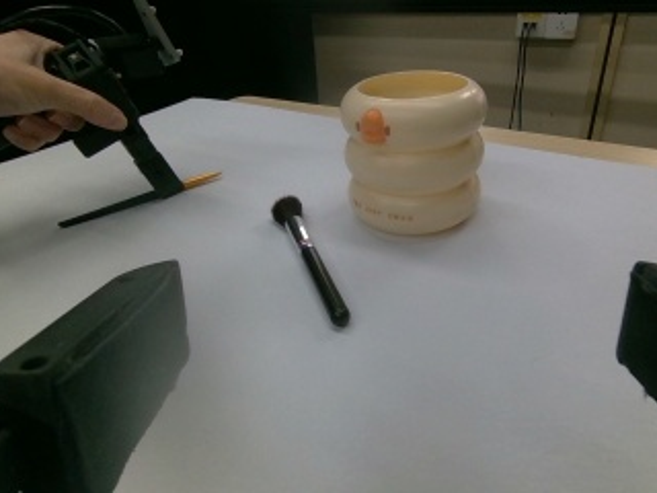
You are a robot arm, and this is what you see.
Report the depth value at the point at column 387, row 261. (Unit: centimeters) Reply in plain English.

It's 30.4 cm away.

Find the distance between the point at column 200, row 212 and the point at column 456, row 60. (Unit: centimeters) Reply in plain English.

I'd say 139.1 cm.

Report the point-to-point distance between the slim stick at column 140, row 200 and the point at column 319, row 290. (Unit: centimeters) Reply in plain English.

Around 23.3 cm, point to point.

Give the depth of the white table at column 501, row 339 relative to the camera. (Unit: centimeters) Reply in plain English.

I'd say 23.2 cm.

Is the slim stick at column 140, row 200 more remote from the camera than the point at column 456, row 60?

no

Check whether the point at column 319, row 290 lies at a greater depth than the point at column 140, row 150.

no

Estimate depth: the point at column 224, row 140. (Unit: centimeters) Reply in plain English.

It's about 55.1 cm away.

